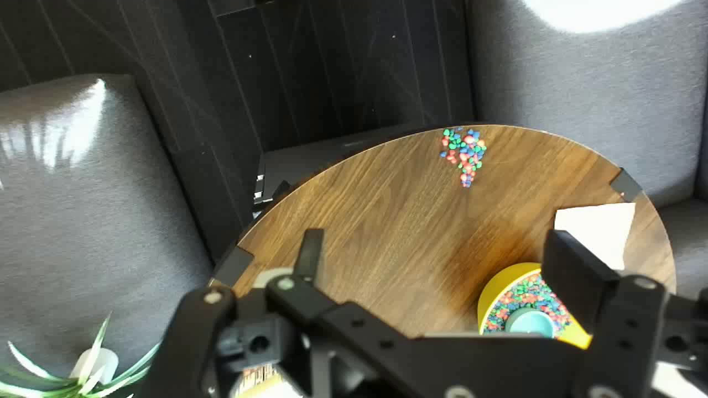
> In terms of depth, which comes first from the camera: the table at [398, 221] or the spot at [168, 55]?
The table at [398, 221].
> Could you estimate how far the spot at [490, 73] is from the camera? A rough figure will do.
Roughly 0.94 m.
> How much distance separates the camera from the spot at [441, 284]? A rough figure will do.
Roughly 0.55 m.
> Answer this for the image: the spot at [42, 206] closer to the camera than the spot at [482, 324]? True or false?
False.
